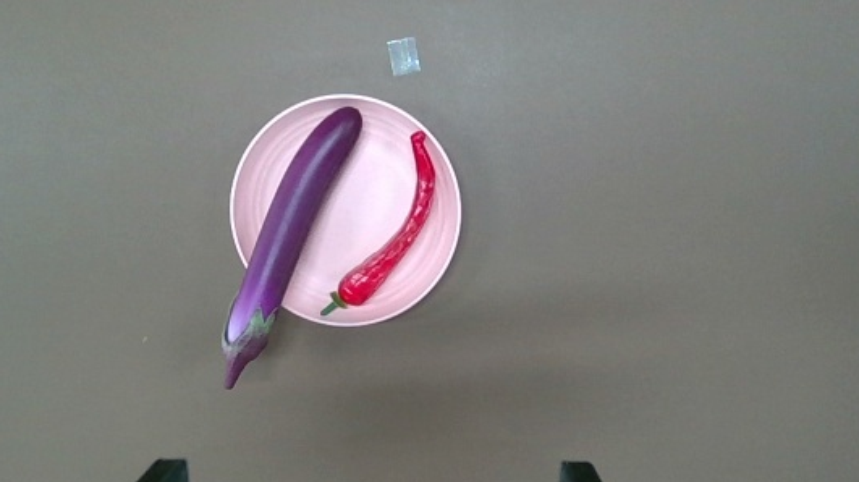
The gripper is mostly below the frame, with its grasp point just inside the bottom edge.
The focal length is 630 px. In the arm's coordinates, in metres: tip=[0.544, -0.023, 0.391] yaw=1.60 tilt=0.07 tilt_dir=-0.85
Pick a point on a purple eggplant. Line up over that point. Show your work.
Purple eggplant: pixel (319, 159)
Going straight down, the gripper lands at: (427, 253)
Offset right in the image ≈ -0.086 m
Offset up in the image ≈ 0.082 m
Image right, in the arm's axes = (cos(yaw), sin(yaw)) = (cos(1.60), sin(1.60)) = (-0.029, 1.000)
Image up, in the arm's axes = (-sin(yaw), cos(yaw)) = (-1.000, -0.029)
Move = offset right * image right + offset up * image up = -0.086 * (-0.029, 1.000) + 0.082 * (-1.000, -0.029) = (-0.080, -0.088) m
Target = tip + move = (0.544, -0.023) + (-0.080, -0.088) = (0.464, -0.111) m
Length of the move = sqrt((-0.080)^2 + (-0.088)^2) = 0.119 m
Already lined up (within 0.02 m)? 0.119 >= 0.02, so no
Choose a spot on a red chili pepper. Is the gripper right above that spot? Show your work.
Red chili pepper: pixel (363, 280)
Going straight down, the gripper lands at: (427, 253)
Offset right in the image ≈ -0.055 m
Offset up in the image ≈ -0.021 m
Image right, in the arm's axes = (cos(yaw), sin(yaw)) = (cos(1.60), sin(1.60)) = (-0.029, 1.000)
Image up, in the arm's axes = (-sin(yaw), cos(yaw)) = (-1.000, -0.029)
Move = offset right * image right + offset up * image up = -0.055 * (-0.029, 1.000) + (-0.021) * (-1.000, -0.029) = (0.023, -0.054) m
Target = tip + move = (0.544, -0.023) + (0.023, -0.054) = (0.567, -0.077) m
Length of the move = sqrt(0.023^2 + (-0.054)^2) = 0.059 m
Lined up (within 0.02 m)? 0.059 >= 0.02, so no
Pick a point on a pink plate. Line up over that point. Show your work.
Pink plate: pixel (366, 207)
Going straight down, the gripper lands at: (427, 253)
Offset right in the image ≈ -0.053 m
Offset up in the image ≈ 0.039 m
Image right, in the arm's axes = (cos(yaw), sin(yaw)) = (cos(1.60), sin(1.60)) = (-0.029, 1.000)
Image up, in the arm's axes = (-sin(yaw), cos(yaw)) = (-1.000, -0.029)
Move = offset right * image right + offset up * image up = -0.053 * (-0.029, 1.000) + 0.039 * (-1.000, -0.029) = (-0.037, -0.054) m
Target = tip + move = (0.544, -0.023) + (-0.037, -0.054) = (0.507, -0.077) m
Length of the move = sqrt((-0.037)^2 + (-0.054)^2) = 0.065 m
Already lined up (within 0.02 m)? 0.065 >= 0.02, so no
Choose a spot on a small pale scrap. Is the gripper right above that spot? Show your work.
Small pale scrap: pixel (401, 49)
Going straight down, the gripper lands at: (427, 253)
Offset right in the image ≈ -0.020 m
Offset up in the image ≈ 0.175 m
Image right, in the arm's axes = (cos(yaw), sin(yaw)) = (cos(1.60), sin(1.60)) = (-0.029, 1.000)
Image up, in the arm's axes = (-sin(yaw), cos(yaw)) = (-1.000, -0.029)
Move = offset right * image right + offset up * image up = -0.020 * (-0.029, 1.000) + 0.175 * (-1.000, -0.029) = (-0.174, -0.025) m
Target = tip + move = (0.544, -0.023) + (-0.174, -0.025) = (0.370, -0.048) m
Length of the move = sqrt((-0.174)^2 + (-0.025)^2) = 0.176 m
Lined up (within 0.02 m)? 0.176 >= 0.02, so no
